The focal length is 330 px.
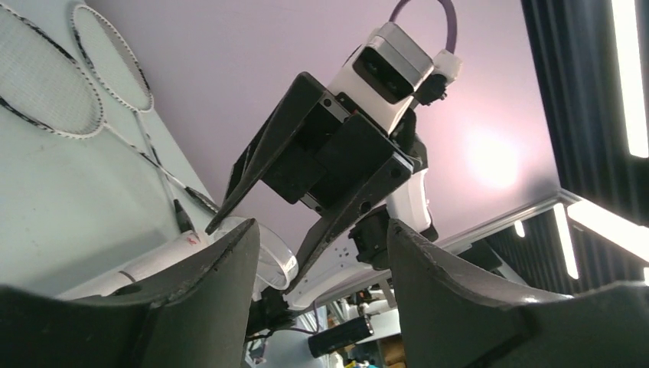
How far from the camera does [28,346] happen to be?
1.48 inches

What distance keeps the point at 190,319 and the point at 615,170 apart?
3.191m

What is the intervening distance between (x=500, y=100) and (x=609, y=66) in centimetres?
182.6

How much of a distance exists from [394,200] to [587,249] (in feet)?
12.649

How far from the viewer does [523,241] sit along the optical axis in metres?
4.496

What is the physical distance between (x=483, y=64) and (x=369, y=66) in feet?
2.543

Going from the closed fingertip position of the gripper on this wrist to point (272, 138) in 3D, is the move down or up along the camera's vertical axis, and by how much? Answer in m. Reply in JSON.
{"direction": "up", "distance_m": 0.050}

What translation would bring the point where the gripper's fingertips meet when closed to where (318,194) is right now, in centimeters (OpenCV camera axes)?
(-0.5, -1.0, 13.3)

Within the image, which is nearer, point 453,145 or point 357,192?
point 357,192

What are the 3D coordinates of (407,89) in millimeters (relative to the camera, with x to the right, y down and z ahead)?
(53, -63, 215)

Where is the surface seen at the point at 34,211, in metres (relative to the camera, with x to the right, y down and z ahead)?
(-0.353, 0.032, 0.395)

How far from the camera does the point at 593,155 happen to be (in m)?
2.545

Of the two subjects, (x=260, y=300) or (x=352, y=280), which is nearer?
(x=260, y=300)

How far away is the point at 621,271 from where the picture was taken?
2925mm

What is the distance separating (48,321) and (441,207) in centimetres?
104.1

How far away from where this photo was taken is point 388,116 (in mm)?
245

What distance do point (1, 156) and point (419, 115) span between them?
2.714 feet

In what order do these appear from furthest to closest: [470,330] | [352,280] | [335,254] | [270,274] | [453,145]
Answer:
[352,280] → [453,145] → [335,254] → [270,274] → [470,330]

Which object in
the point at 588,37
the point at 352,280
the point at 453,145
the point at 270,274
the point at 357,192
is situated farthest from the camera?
the point at 588,37

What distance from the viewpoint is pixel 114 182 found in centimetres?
54.6

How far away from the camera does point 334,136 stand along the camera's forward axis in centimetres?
24.6

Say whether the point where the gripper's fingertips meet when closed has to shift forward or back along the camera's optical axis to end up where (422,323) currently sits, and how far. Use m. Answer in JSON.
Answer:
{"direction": "back", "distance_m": 0.057}

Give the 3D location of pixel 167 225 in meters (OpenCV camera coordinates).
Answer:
(-0.307, 0.077, 0.633)

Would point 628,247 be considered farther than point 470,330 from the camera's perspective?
Yes

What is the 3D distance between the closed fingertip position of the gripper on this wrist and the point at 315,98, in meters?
0.104

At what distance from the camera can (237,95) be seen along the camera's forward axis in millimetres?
847

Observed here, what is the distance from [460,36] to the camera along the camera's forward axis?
82.3cm
